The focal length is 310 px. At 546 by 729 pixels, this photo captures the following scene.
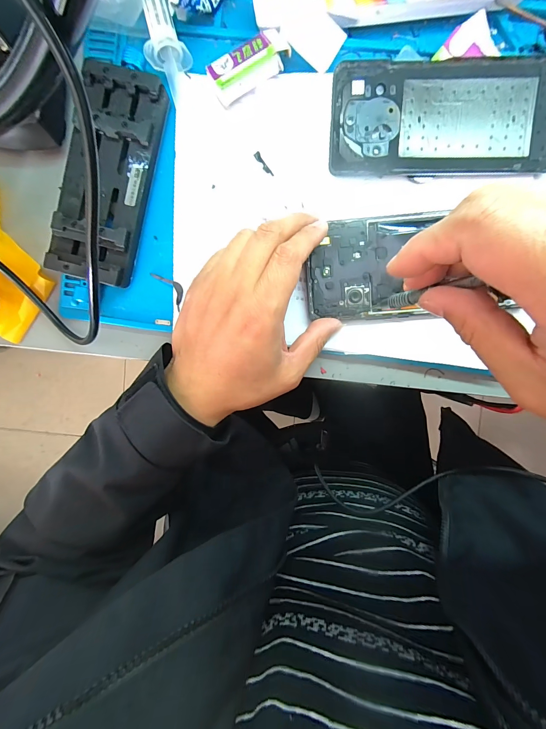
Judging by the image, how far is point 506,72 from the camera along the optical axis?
20.7cm

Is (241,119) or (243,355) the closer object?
(243,355)

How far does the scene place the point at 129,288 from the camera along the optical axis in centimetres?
24.1

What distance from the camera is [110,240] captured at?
22.0 centimetres

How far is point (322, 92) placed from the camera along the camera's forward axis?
0.219m

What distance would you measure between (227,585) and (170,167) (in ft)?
0.961

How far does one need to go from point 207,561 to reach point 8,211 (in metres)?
0.308

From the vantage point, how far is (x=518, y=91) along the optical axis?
21.0cm

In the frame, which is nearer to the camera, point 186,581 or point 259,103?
point 186,581

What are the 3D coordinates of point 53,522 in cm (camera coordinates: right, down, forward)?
(-16.7, 11.8, 23.3)

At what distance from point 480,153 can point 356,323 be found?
151 mm

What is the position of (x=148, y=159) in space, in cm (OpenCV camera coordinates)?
(-9.3, -15.3, 21.9)

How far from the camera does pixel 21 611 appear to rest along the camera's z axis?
0.211 meters

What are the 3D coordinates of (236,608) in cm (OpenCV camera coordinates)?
(-2.2, 14.2, 18.5)

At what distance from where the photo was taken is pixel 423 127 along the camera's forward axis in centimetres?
21.6

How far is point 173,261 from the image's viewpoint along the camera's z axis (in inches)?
9.29

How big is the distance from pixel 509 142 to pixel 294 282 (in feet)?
0.629

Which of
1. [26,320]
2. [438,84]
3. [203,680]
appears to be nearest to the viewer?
[203,680]

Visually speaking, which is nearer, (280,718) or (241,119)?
(280,718)

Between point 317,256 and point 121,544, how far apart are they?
0.277 meters

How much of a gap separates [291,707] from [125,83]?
1.294 ft

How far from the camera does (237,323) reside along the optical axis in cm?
18.9

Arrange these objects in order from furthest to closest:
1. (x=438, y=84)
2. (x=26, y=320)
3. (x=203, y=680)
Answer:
(x=26, y=320) > (x=438, y=84) > (x=203, y=680)
